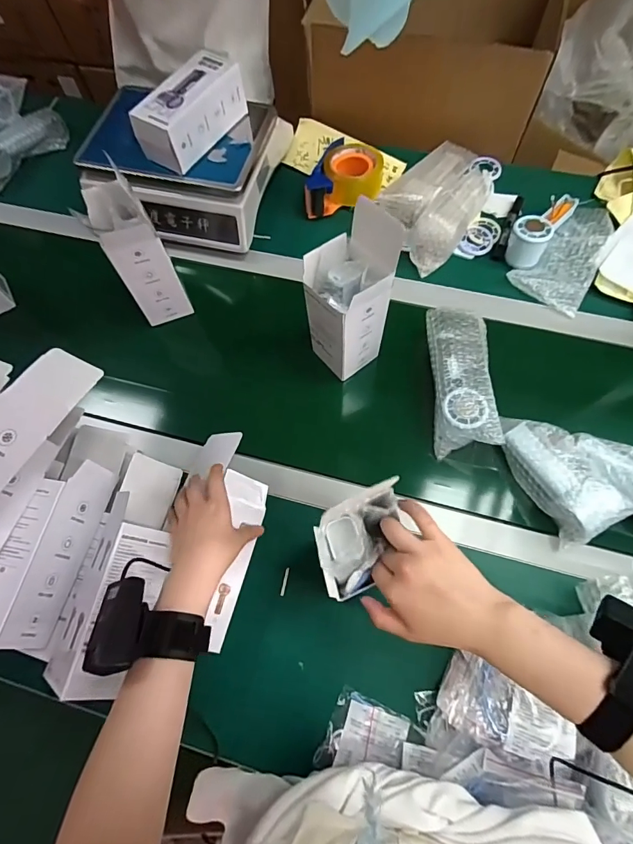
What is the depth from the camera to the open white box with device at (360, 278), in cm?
55.6
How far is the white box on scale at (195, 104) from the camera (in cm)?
64.5
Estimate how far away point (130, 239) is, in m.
0.570
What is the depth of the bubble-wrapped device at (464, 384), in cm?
59.2
